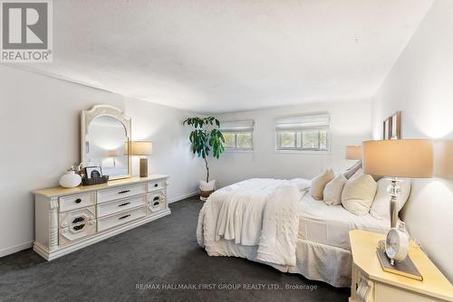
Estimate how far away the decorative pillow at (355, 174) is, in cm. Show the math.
Opposite edges: (348, 180), (363, 170)
True size ≈ 21.6 cm
Size in pixels = √((363 - 348)² + (180 - 170)²) = 18 px
Focal length ≈ 190 px
Distance from the camera = focal length × true size / size in pixels = 190 × 21.6 / 18 = 228.0 cm
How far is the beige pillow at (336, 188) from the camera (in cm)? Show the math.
Opposite edges: (339, 174), (330, 205)
True size ≈ 36.4 cm
Size in pixels = √((339 - 330)² + (205 - 174)²) = 32 px
Distance from the camera = focal length × true size / size in pixels = 190 × 36.4 / 32 = 216.1 cm
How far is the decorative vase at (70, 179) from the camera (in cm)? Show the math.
Opposite edges: (58, 179), (81, 179)
True size ≈ 31.8 cm
Size in pixels = 81 - 58 = 23 px
Distance from the camera = focal length × true size / size in pixels = 190 × 31.8 / 23 = 262.7 cm
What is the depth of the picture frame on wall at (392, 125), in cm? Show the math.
Opposite edges: (397, 111), (396, 139)
True size ≈ 31.0 cm
Size in pixels = √((397 - 396)² + (139 - 111)²) = 28 px
Distance from the camera = focal length × true size / size in pixels = 190 × 31.0 / 28 = 210.4 cm
